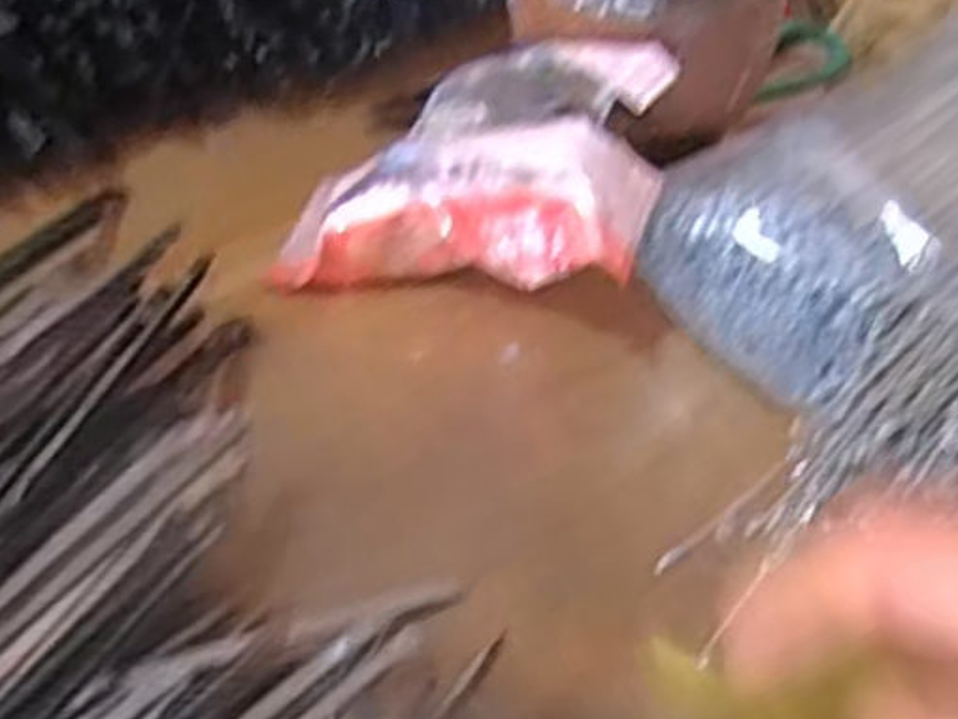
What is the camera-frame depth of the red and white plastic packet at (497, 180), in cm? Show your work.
Edges: (271, 279), (676, 61)
Physical span parallel to the image plane ≈ 13.7 cm
Span in pixels = √((676 − 271)² + (279 − 61)²) = 460 px
Focal length ≈ 1230 px
Distance = focal length × physical span / span in pixels = 1230 × 13.7 / 460 = 36.6 cm
